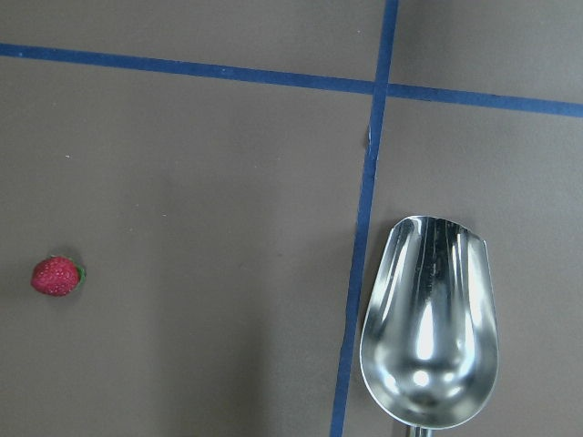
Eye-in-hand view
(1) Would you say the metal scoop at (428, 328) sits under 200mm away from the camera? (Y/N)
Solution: N
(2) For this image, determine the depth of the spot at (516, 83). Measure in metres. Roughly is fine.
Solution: Around 0.32m.
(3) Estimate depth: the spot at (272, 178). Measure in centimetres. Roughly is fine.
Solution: Maybe 33cm.
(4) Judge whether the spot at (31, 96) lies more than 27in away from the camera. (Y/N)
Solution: N
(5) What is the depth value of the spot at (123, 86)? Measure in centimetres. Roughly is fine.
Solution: The spot at (123, 86) sits about 33cm away.
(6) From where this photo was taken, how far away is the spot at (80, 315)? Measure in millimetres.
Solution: Maybe 343mm.
